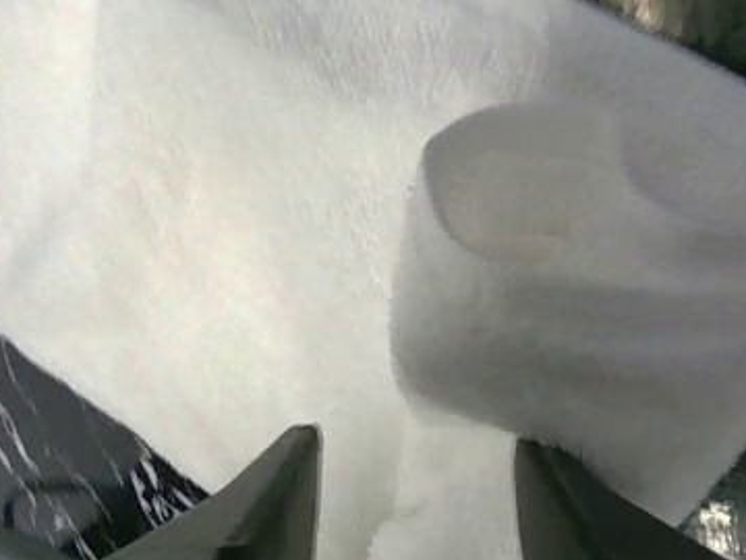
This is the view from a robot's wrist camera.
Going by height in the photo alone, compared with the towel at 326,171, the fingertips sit lower.
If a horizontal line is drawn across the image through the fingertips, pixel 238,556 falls below it.
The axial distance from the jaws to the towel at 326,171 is 59 mm.
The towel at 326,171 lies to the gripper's left.
